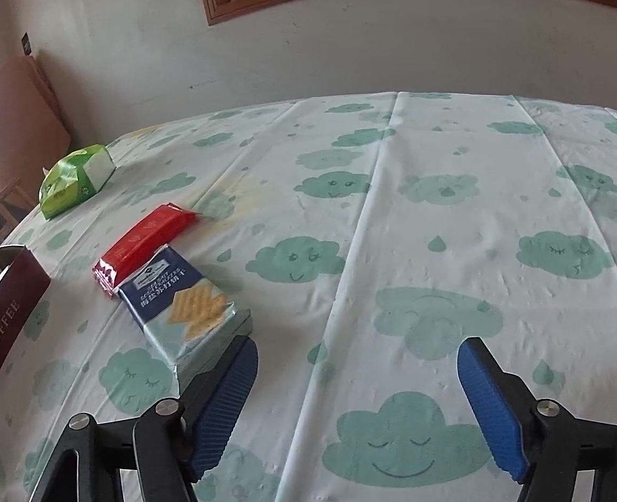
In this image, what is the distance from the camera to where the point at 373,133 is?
0.347 meters

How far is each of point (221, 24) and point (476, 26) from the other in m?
0.949

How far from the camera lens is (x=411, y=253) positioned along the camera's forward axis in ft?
0.652

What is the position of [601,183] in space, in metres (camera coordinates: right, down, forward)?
(0.256, -0.062, 0.202)

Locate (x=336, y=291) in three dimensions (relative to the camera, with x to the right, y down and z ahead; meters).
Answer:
(0.016, 0.024, 0.191)

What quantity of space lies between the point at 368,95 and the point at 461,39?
26.48 inches

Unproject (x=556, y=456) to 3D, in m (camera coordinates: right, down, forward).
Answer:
(0.053, 0.046, 0.047)

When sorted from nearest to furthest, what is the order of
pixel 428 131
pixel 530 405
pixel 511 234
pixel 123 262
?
pixel 530 405 < pixel 511 234 < pixel 123 262 < pixel 428 131

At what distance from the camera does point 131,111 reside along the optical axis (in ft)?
5.034

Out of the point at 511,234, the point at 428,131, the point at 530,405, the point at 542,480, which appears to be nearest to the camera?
the point at 542,480

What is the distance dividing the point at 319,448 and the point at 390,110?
399 millimetres

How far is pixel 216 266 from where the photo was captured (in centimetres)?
23.5

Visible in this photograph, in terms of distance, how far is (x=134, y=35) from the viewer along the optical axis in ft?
3.959

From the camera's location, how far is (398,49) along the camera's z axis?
92.6 centimetres

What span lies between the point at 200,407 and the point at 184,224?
9.01 inches

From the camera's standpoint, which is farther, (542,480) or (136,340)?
(136,340)

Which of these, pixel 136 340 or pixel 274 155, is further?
pixel 274 155

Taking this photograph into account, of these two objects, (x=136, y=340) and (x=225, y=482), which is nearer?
(x=225, y=482)

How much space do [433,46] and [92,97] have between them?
1901 mm

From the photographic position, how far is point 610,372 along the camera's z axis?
0.335 feet

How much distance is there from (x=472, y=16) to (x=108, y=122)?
195.8cm

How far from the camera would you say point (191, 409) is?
7.8 cm

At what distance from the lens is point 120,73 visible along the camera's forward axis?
1.382 meters
